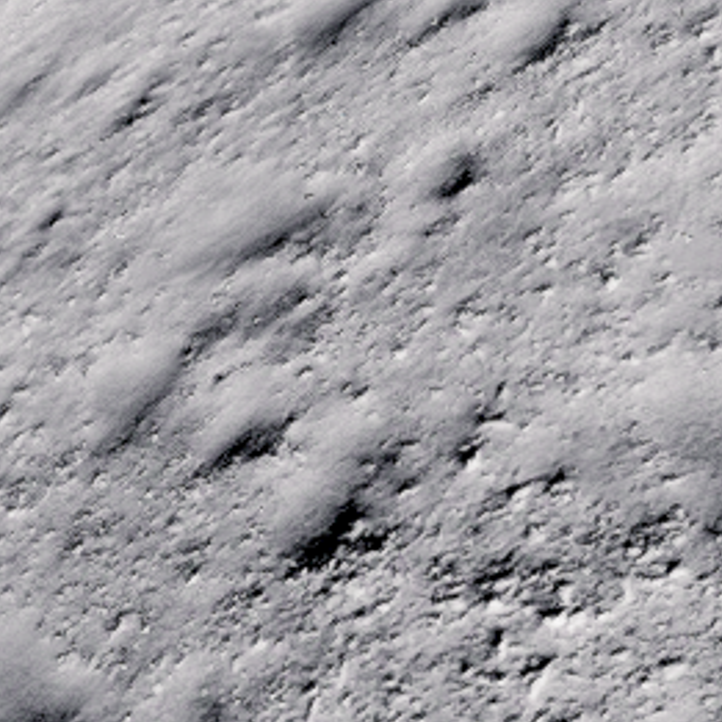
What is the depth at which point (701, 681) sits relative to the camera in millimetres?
3740

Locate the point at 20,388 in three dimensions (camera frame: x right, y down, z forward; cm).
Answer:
(-286, 23, 720)

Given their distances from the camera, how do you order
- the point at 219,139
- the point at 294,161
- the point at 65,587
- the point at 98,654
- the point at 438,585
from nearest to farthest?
the point at 438,585
the point at 98,654
the point at 65,587
the point at 294,161
the point at 219,139

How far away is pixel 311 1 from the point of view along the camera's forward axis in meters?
9.02

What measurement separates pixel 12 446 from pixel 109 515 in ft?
4.85

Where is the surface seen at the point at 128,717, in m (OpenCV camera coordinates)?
(-1.31, 2.02, 4.63)

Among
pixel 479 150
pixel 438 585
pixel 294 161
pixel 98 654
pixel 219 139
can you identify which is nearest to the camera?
pixel 438 585

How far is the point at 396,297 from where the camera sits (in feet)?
19.9

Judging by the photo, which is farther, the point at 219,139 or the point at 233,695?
the point at 219,139

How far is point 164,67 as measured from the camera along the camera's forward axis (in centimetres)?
946

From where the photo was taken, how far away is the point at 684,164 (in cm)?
580

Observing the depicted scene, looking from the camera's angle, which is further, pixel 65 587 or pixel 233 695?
pixel 65 587

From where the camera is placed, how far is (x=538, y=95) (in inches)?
267

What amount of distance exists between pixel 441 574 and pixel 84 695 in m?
2.26

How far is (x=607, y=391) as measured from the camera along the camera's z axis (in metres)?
4.90

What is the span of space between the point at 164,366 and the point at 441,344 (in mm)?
2197

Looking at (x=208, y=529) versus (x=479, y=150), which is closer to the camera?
(x=208, y=529)

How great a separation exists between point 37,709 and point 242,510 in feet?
5.81

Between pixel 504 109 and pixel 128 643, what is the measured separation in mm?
4482

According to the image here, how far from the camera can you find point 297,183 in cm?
731

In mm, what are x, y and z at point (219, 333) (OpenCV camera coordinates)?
(-1057, -177, 6595)

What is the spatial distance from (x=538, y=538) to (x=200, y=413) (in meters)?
2.66

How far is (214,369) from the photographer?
6381 millimetres
